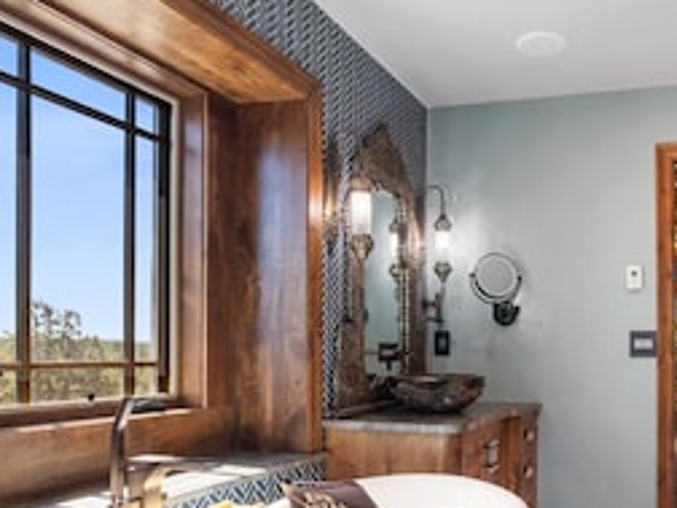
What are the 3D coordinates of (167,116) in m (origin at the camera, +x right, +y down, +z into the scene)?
(-0.51, -0.43, 2.63)

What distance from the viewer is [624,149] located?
3.31 m

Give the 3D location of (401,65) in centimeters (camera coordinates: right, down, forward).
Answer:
(34, -85, 338)

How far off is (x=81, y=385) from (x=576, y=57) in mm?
2343

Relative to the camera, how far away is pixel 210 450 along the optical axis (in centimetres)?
248

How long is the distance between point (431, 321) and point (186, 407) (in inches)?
59.3

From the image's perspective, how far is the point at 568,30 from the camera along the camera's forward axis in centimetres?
281

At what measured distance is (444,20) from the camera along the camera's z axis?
9.39 ft

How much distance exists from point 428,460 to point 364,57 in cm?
176

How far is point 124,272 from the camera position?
242cm

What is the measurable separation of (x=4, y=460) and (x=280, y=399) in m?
0.91

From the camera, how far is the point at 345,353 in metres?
2.89

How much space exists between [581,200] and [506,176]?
423 mm

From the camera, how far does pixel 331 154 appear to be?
290 cm

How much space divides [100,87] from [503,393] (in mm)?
2191

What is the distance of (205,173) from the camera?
2.61m

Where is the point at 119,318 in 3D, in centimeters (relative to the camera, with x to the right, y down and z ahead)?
(-64, 23, 238)

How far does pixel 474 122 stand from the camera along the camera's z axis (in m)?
3.72
